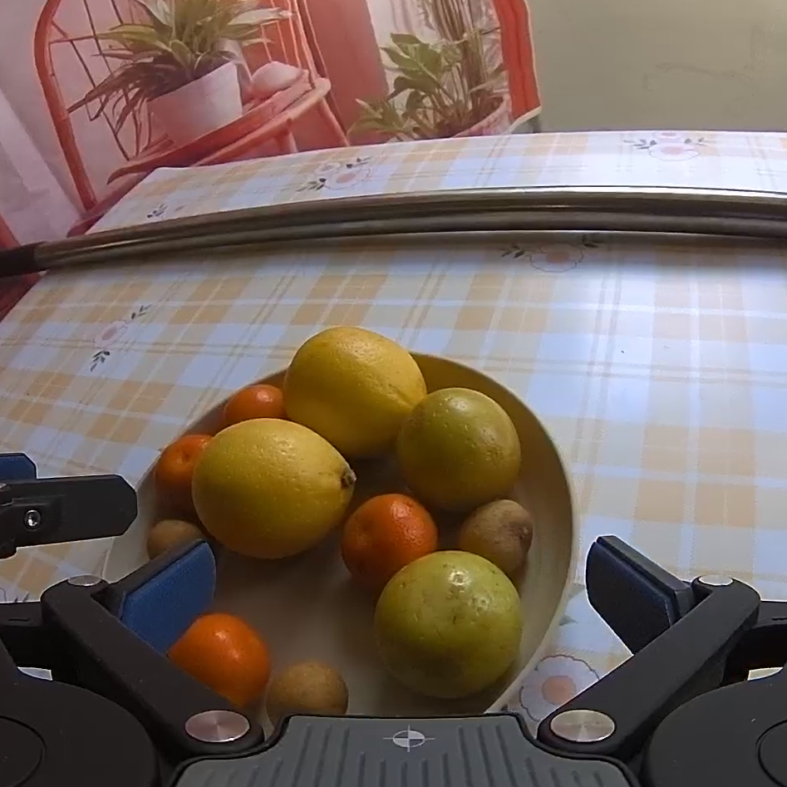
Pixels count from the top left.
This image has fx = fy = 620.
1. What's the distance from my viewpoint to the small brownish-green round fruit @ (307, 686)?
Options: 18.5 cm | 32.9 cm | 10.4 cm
18.5 cm
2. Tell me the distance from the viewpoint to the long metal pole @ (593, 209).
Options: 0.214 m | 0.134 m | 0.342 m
0.342 m
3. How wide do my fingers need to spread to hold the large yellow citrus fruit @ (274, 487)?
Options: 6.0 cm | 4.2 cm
6.0 cm
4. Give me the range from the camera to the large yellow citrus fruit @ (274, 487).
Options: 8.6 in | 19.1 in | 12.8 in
8.6 in
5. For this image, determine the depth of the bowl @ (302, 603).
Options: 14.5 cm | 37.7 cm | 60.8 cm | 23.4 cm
23.4 cm
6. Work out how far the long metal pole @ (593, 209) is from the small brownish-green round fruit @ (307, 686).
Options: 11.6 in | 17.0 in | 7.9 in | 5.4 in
11.6 in
